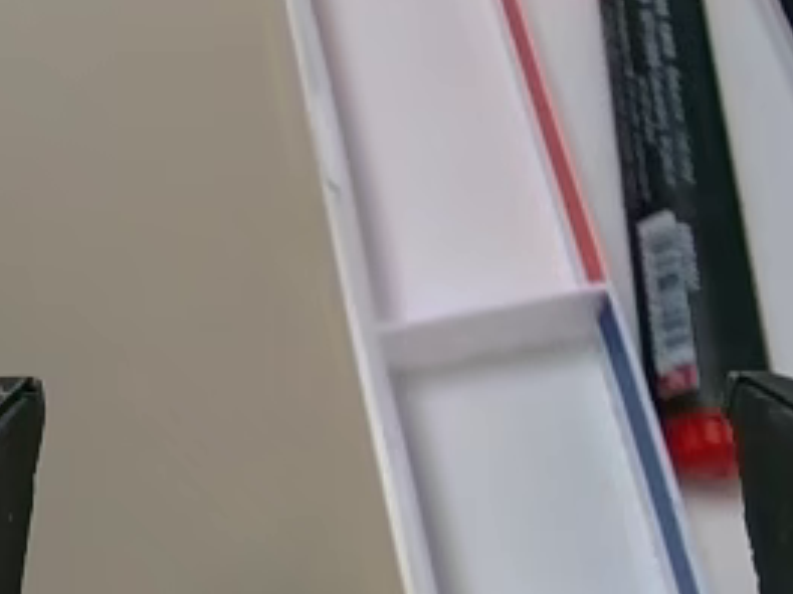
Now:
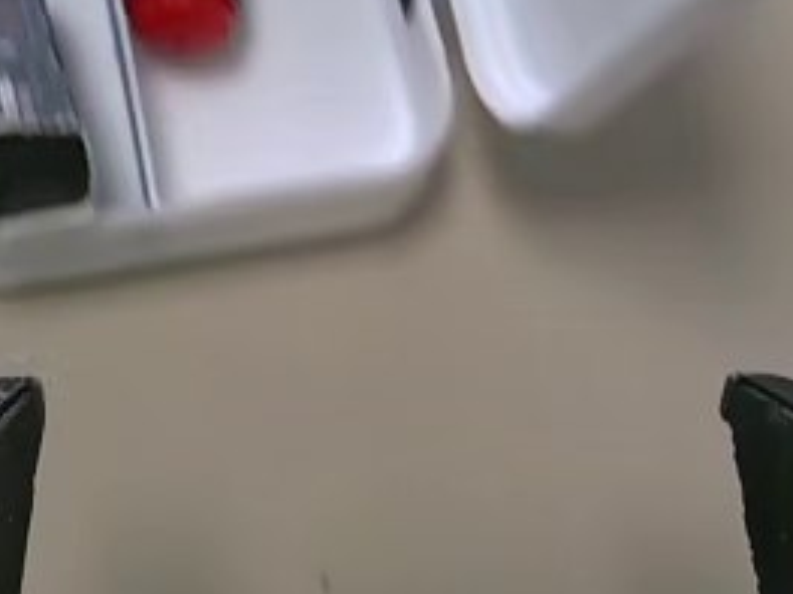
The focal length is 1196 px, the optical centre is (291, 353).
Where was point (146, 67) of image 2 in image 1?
[690, 503]
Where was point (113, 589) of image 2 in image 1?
out of view
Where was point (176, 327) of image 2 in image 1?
out of view
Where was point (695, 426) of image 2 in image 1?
out of view
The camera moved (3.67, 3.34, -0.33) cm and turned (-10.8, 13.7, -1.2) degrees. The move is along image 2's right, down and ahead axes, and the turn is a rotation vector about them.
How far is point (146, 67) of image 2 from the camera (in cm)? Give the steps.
Same point in image 1: (690, 503)
Lens distortion: small
With the camera's turn undone = (690, 503) rotated by (10.8, -13.7, 1.2) degrees = (388, 279)
Disparity in x = 388 − 146 = 242 px
Pixels from centre = 388 − 291 = 97 px
Depth = (focal length × move right − pixels from centre × move ahead) ÷ disparity = (1196 × 3.67 − 97 × (-0.33)) ÷ 242 = (4389.32 − (-32.01)) ÷ 242 = 4421.33 ÷ 242 = 18.3 cm
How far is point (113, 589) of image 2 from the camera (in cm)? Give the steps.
Same point in image 1: out of view, so can't triangulate
Depth ≈ 17.2 cm
